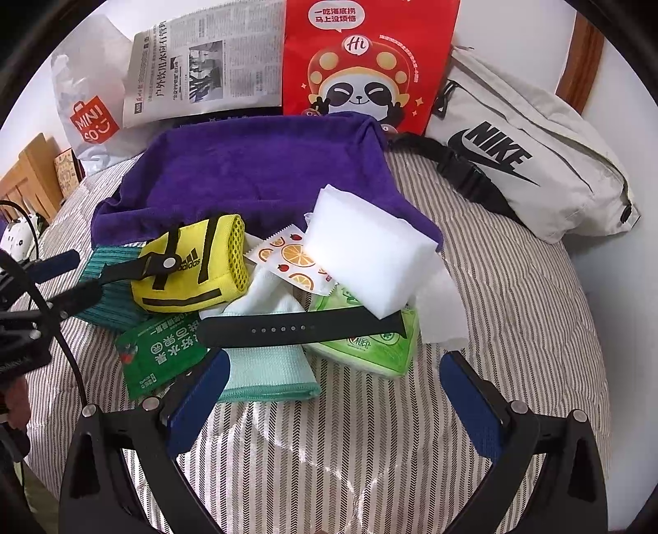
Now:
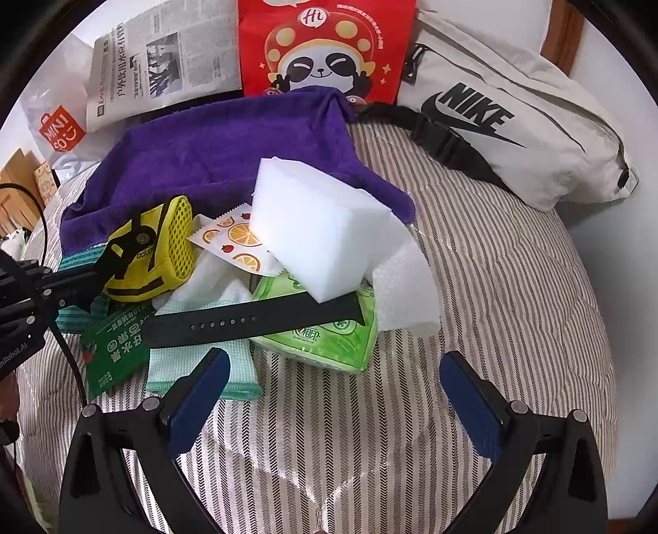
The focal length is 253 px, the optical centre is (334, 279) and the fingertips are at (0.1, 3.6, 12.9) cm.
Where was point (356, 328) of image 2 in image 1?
[399, 340]
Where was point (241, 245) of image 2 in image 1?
[294, 265]
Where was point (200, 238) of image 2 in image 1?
[256, 255]
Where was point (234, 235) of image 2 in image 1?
[287, 255]
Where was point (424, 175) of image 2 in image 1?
[449, 206]
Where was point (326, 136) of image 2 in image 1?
[364, 164]
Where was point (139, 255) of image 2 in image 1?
[184, 266]
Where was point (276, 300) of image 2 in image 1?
[333, 313]
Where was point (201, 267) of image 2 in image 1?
[256, 281]
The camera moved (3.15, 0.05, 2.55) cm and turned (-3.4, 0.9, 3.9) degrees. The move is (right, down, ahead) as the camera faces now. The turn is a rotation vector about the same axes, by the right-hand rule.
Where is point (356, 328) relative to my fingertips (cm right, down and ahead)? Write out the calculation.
Same point in image 1: (399, 340)
Lens distortion: too large to triangulate
Depth ≈ 13.8 cm
Right of the camera = (x − centre x) × depth ÷ focal length = (356 − 334) × 13.8 ÷ 253 = 1.2 cm
Down from the camera = (y − centre y) × depth ÷ focal length = (328 − 279) × 13.8 ÷ 253 = 2.7 cm
Offset = (right, down, depth) − fingertips = (1.2, 2.7, 13.8) − (0.1, 3.6, 12.9) = (1.1, -0.9, 0.9) cm
If I closed now, would that point be between the fingertips? maybe
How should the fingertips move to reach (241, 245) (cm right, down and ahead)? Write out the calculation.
Same point in image 1: (294, 265)
Lens distortion: too large to triangulate
Depth ≈ 15.1 cm
Right of the camera ≈ -5.8 cm
Down from the camera ≈ -2.1 cm
Offset = (right, down, depth) − fingertips = (-5.8, -2.1, 15.1) − (0.1, 3.6, 12.9) = (-5.9, -5.7, 2.2) cm
If I closed now, would that point be between the fingertips? no
